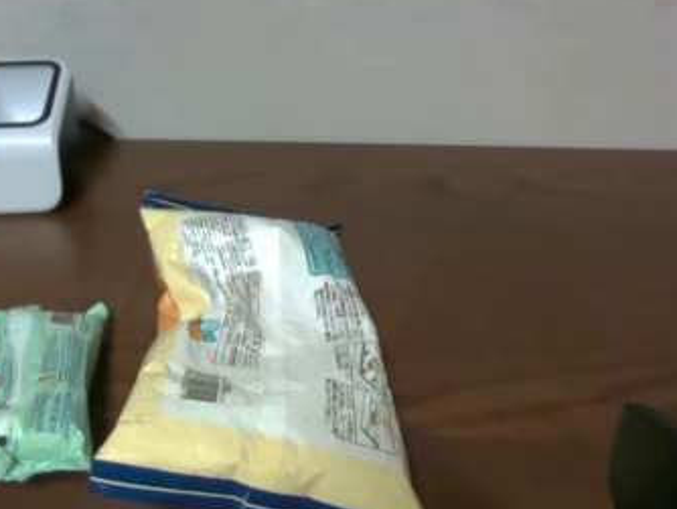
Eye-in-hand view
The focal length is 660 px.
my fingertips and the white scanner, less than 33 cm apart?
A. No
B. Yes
A
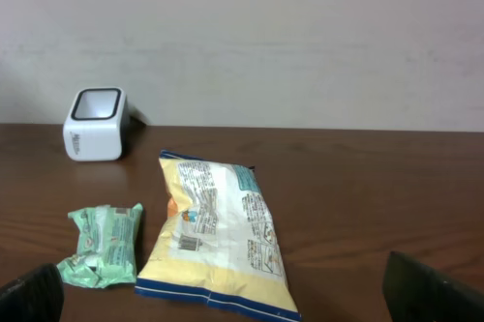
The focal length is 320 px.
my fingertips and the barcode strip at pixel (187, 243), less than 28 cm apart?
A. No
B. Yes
B
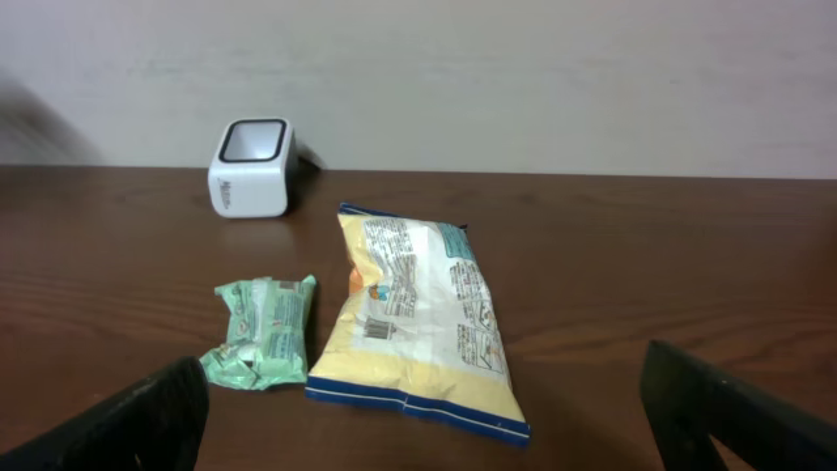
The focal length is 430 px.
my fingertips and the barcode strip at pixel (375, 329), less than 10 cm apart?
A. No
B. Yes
A
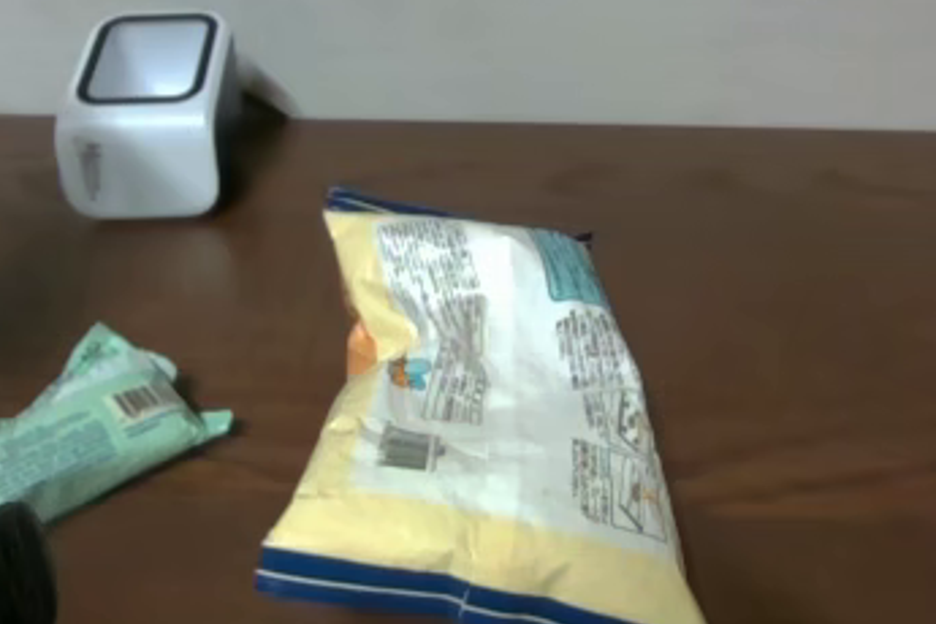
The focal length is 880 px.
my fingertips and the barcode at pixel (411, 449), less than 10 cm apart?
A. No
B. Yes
A
